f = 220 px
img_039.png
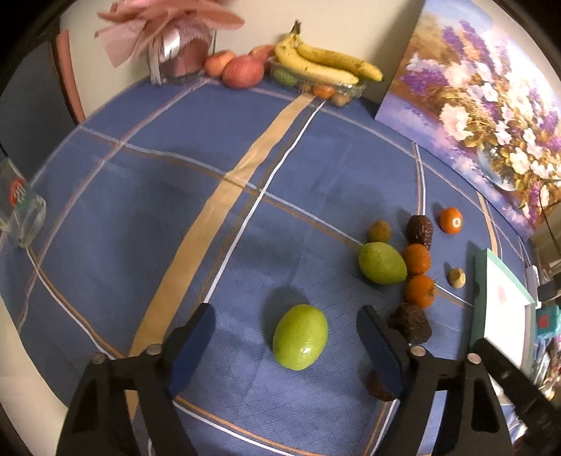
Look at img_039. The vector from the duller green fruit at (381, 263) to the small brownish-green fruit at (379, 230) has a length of 0.043 m.
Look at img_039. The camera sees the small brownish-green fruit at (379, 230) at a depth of 0.202 m.
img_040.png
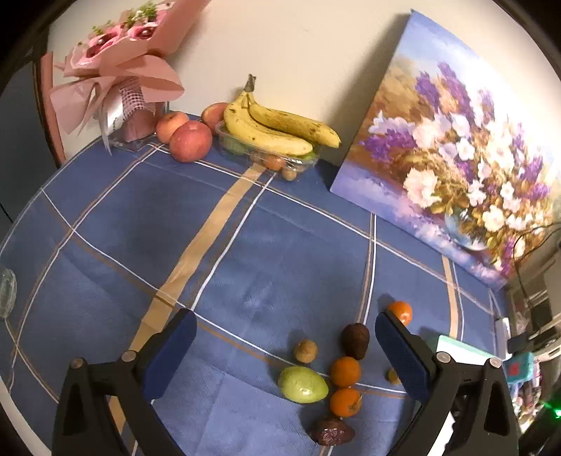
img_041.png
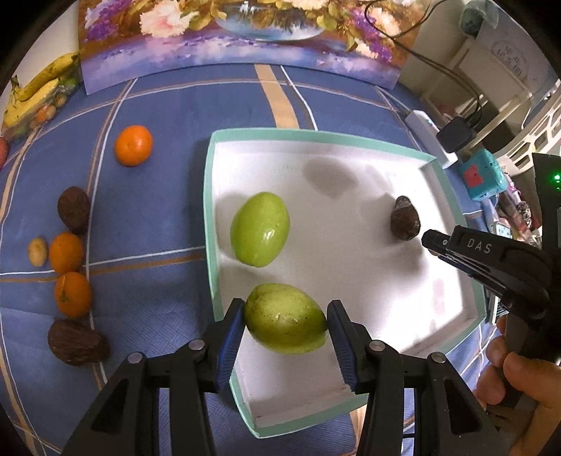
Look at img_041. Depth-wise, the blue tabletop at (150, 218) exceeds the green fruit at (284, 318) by 0.052 m.
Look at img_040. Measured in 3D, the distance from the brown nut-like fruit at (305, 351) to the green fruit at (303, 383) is 0.037 m.
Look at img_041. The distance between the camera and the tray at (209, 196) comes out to 0.140 m.
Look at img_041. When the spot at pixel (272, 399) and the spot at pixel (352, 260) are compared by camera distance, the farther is the spot at pixel (352, 260).
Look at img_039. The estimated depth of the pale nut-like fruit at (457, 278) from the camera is 0.203 m.
